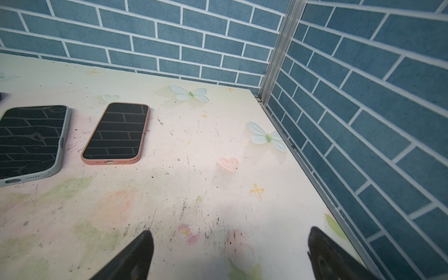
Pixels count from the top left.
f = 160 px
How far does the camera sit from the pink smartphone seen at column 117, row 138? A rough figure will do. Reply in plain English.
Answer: Looking through the camera, the pink smartphone seen at column 117, row 138 is about 26 centimeters away.
